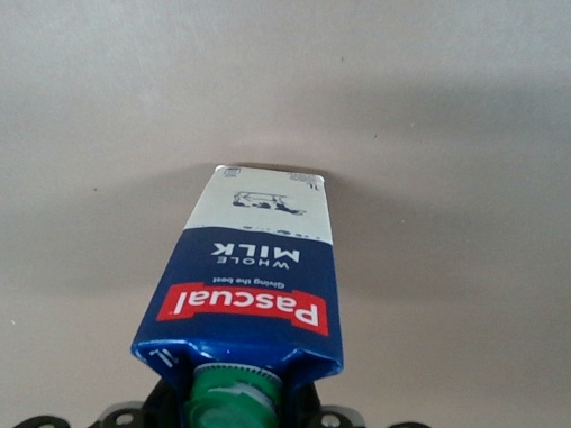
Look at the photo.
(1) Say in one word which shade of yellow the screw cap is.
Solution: Green
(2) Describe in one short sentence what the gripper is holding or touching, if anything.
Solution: The gripper appears to be holding a Pascual milk carton near its cap.
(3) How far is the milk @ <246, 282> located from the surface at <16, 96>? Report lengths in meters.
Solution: 0.260 m.
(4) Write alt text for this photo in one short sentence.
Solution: A blue and white carton of Pascual whole milk seen upside down against a plain beige surface.
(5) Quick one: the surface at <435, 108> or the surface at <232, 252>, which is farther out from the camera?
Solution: The surface at <435, 108>.
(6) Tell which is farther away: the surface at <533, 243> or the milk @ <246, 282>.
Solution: The surface at <533, 243>.
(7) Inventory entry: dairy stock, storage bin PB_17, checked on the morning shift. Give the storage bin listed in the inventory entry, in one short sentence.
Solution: The storage bin listed is PB_17.
